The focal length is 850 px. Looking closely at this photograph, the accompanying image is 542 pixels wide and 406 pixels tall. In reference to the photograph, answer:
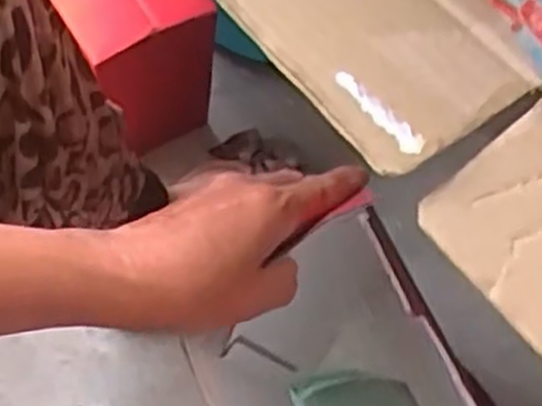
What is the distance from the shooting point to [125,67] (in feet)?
2.27

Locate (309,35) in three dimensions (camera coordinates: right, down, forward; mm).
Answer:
(16, -71, 359)

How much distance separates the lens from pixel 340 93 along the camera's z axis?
0.35 m

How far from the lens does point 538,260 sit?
0.34 meters

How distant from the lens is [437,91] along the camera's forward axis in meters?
0.35

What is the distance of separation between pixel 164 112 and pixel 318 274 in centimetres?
22.0

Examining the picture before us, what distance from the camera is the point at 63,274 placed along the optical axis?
35.8 centimetres

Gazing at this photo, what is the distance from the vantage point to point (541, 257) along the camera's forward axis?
34.0 centimetres

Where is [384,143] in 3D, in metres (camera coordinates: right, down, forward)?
(0.044, -0.024, 0.346)

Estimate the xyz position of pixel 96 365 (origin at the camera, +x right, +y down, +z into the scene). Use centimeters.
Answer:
(-15.6, 14.3, 75.8)

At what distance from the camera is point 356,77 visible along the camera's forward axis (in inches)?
14.08

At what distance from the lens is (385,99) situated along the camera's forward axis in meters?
0.35

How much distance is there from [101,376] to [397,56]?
0.49 metres

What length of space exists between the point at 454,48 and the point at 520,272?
9.4 cm

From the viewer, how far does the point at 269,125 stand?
87.0 centimetres
